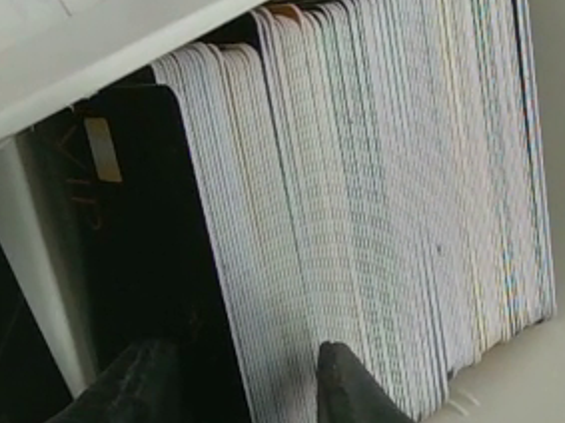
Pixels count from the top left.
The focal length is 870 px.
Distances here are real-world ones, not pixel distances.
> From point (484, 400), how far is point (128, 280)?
7.4 centimeters
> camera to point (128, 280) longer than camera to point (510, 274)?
no
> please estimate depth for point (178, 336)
14.7 centimeters
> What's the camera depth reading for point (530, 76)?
17.3 centimeters
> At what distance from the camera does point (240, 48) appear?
13.4 centimeters
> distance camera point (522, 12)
16.8 centimeters
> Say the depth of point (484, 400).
17.2 centimeters
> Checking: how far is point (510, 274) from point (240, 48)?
8.0 centimeters
